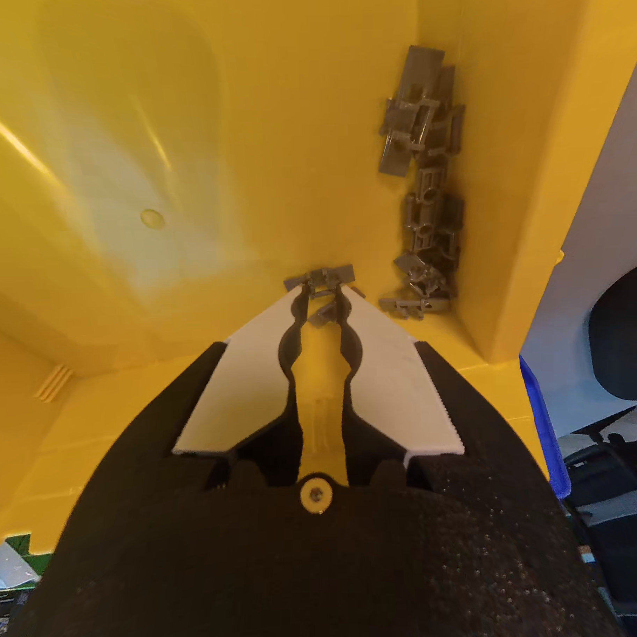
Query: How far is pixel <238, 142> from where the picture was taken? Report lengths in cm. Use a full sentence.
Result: Looking through the camera, pixel <238, 142> is about 10.9 cm away.
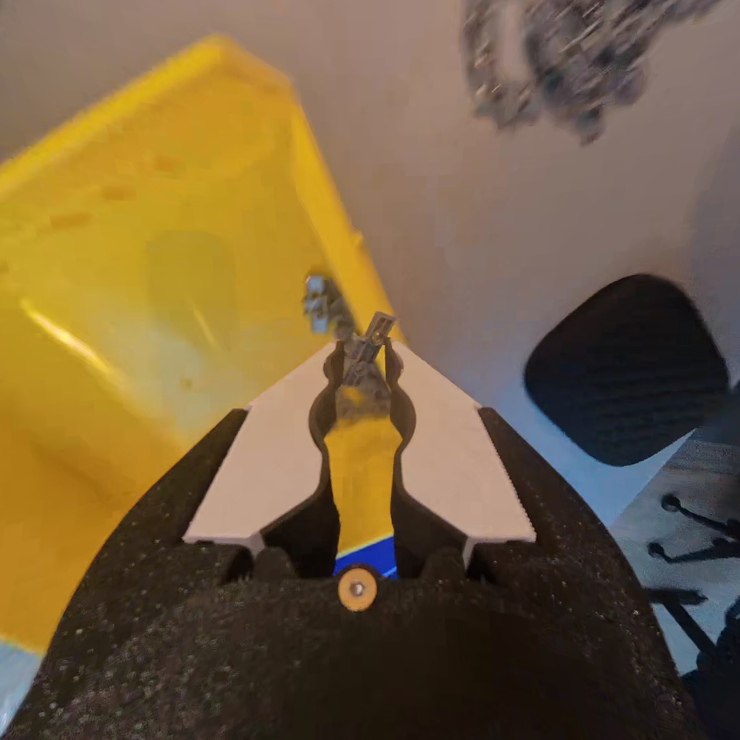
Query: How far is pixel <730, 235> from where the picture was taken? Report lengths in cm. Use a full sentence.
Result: Looking through the camera, pixel <730, 235> is about 23.7 cm away.
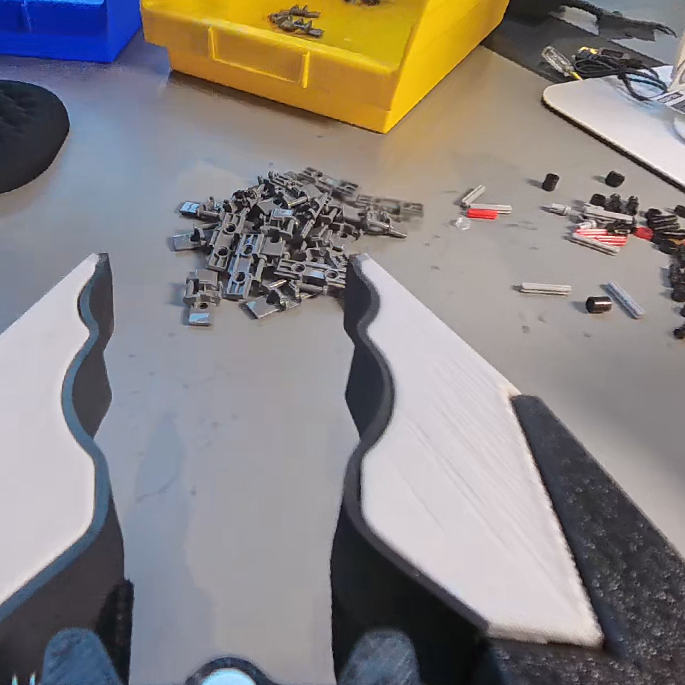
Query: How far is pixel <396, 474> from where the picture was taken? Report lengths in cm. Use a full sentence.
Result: Looking through the camera, pixel <396, 474> is about 8.2 cm away.
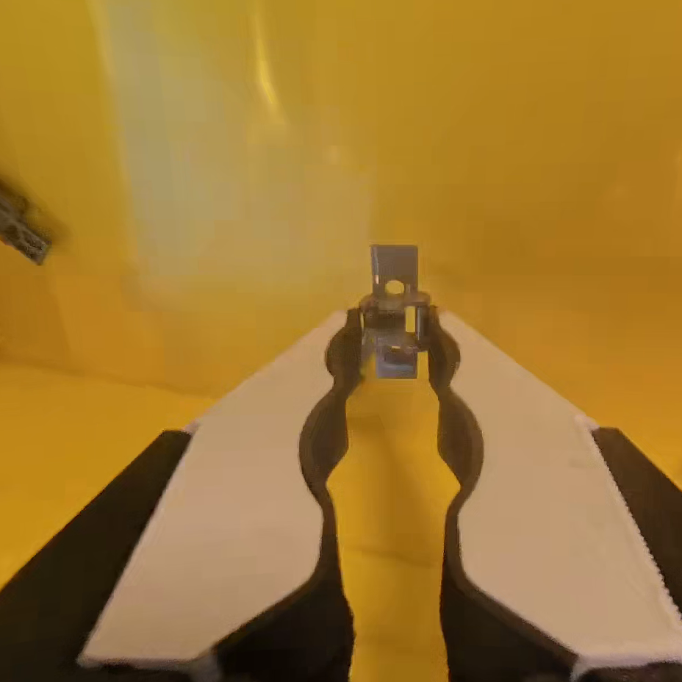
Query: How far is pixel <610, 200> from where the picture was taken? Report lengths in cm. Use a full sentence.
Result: Looking through the camera, pixel <610, 200> is about 15.2 cm away.
